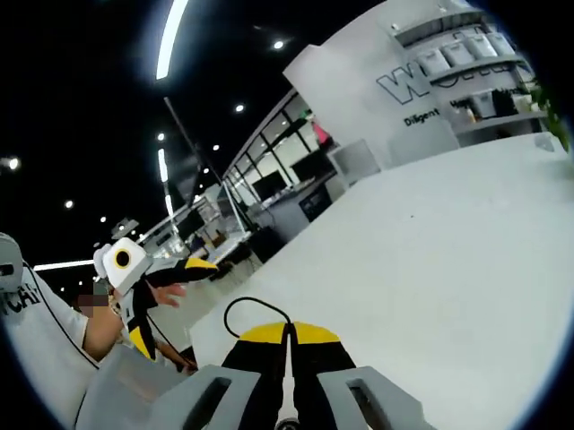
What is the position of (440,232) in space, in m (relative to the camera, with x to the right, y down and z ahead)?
(0.302, 0.006, 0.289)

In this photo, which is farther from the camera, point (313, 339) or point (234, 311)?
point (234, 311)

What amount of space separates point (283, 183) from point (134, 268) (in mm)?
2969

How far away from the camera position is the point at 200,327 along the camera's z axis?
490mm

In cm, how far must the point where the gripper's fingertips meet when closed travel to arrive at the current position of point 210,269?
13.9

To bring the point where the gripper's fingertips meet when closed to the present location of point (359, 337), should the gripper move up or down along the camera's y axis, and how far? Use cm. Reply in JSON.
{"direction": "down", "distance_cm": 8.9}

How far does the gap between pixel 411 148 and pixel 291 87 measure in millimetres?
2970

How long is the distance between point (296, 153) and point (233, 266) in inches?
106.33

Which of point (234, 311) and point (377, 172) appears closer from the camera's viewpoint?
point (234, 311)

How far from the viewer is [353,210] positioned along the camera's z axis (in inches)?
26.85

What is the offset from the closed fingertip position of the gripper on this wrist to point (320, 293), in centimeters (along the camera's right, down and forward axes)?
(6.0, 6.8, 24.1)

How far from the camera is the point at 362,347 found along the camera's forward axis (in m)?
0.203

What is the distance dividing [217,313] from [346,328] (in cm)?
42.4

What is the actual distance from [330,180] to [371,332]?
2208mm

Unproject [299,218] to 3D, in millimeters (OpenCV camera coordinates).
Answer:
(122, -139, 2311)

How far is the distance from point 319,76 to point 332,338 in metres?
2.745

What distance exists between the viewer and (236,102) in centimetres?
284.4

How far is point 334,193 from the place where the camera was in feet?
7.586

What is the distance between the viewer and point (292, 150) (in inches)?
148.98

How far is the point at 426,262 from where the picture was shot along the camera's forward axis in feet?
0.851

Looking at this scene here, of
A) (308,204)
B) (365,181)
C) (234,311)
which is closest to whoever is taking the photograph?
(234,311)

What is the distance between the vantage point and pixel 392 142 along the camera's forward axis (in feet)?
3.243

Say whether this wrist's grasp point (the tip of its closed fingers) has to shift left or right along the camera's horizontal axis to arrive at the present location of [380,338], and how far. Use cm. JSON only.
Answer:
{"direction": "right", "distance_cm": 11.6}

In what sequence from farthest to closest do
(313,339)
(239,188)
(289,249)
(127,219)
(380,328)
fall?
(239,188)
(127,219)
(289,249)
(380,328)
(313,339)

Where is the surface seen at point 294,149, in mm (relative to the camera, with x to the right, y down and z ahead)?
(115, -1684, 3720)

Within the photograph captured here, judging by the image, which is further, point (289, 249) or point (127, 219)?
point (127, 219)

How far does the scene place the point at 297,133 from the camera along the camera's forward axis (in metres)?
3.415
